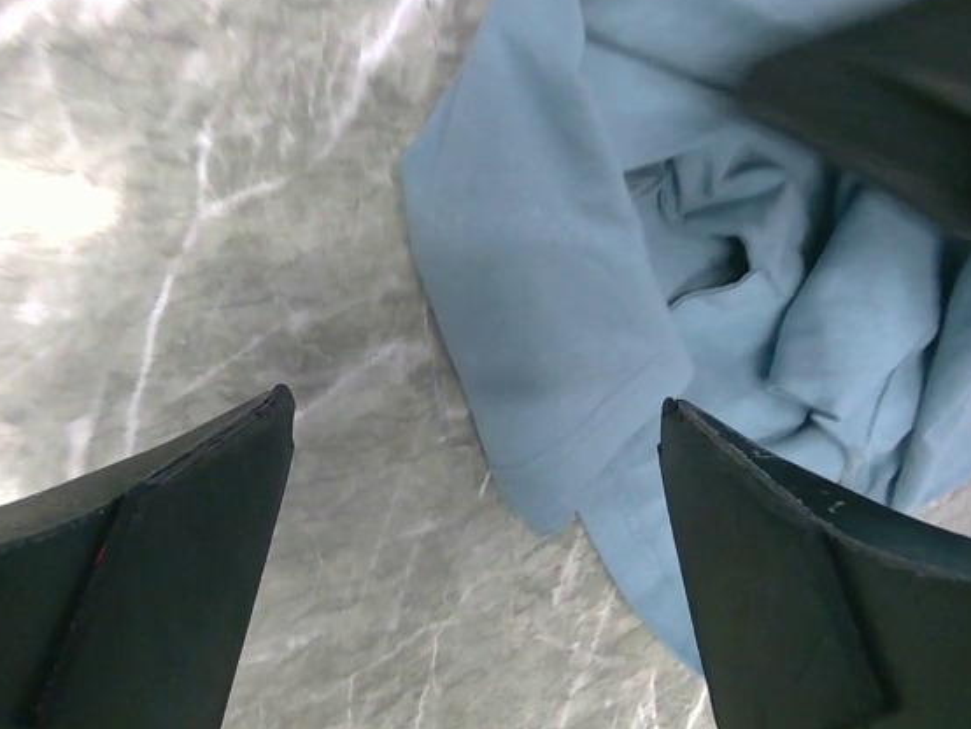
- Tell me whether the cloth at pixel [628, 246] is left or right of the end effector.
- right
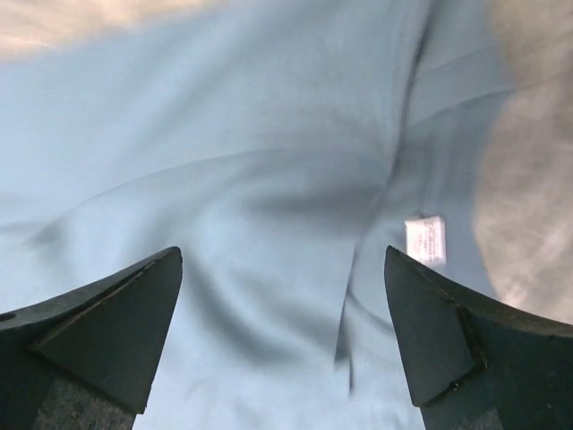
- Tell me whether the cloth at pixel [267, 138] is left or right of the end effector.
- left
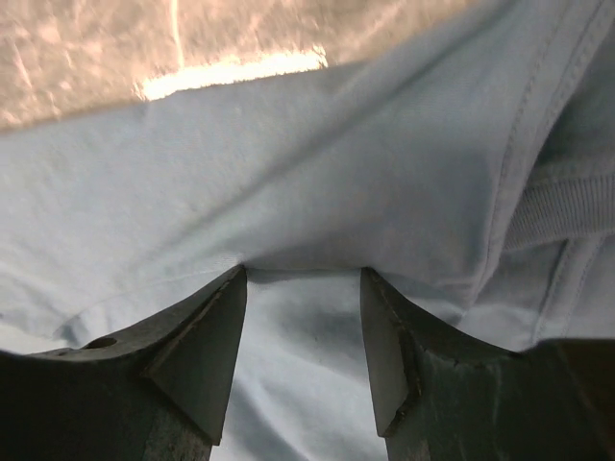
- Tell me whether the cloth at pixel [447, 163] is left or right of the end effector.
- right
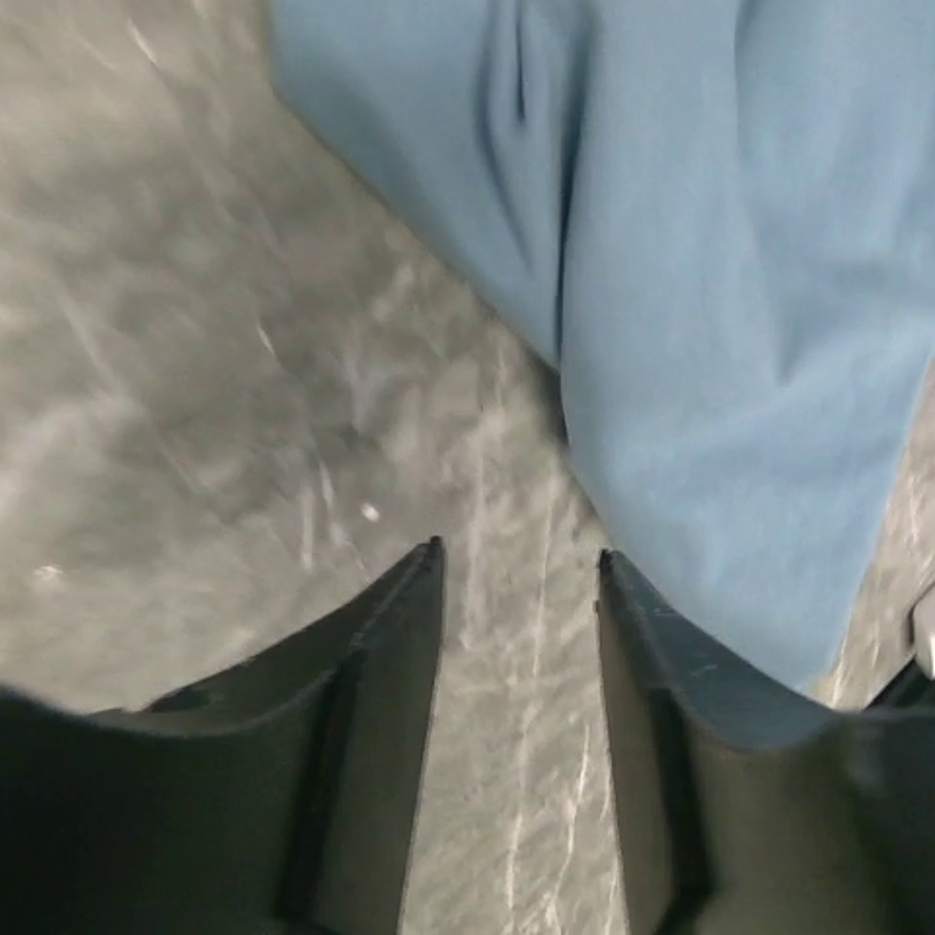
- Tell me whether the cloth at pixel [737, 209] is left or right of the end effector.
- right
